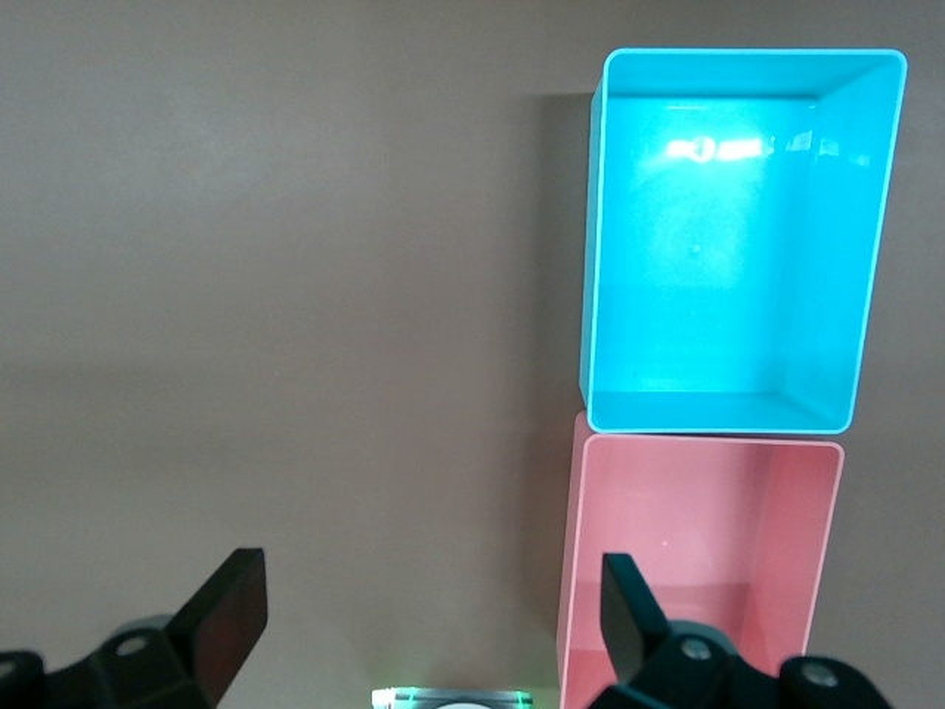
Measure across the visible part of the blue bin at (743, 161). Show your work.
Physical size ≈ 32.4 cm
Edge pixels: (733, 431), (750, 51)
Size in the image = √((750 − 733)² + (431 − 51)²) = 380 px
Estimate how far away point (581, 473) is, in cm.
53.4
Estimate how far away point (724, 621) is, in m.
0.675
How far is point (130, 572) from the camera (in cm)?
66.7
